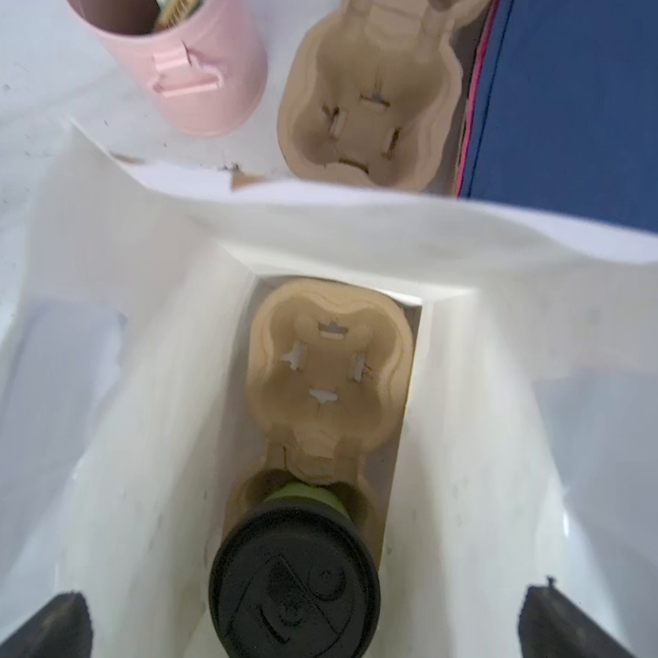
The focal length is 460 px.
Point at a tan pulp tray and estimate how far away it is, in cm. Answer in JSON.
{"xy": [375, 81], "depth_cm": 30.9}
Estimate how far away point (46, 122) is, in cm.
36.1
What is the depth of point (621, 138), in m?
0.286
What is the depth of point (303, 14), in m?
0.336
